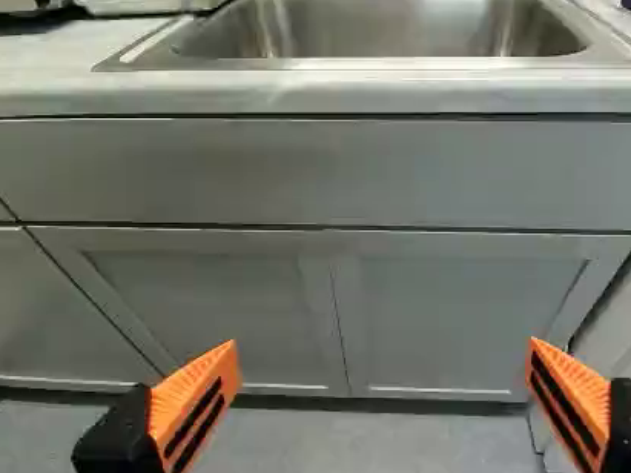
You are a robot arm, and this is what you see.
Depth of the surface at column 88, row 197 from the viewer?
Answer: 56.5 centimetres.
Looking at this photo, what's the depth of the surface at column 571, row 223?
Answer: 45.3 centimetres.
What's the depth of the surface at column 608, row 416 in this frame?
Answer: 10.1 centimetres.
What's the depth to the surface at column 226, row 103?
Answer: 43.2 centimetres.
Q: distance between the surface at column 548, row 131 and the surface at column 88, row 197?
Answer: 59.4 centimetres.
What's the distance to the surface at column 140, row 171 from the camera position?
Answer: 51.7 centimetres.
Depth reading at the surface at column 548, row 131?
Answer: 38.0 centimetres.
distance from camera to the surface at column 75, row 66?
Answer: 48.8 centimetres.
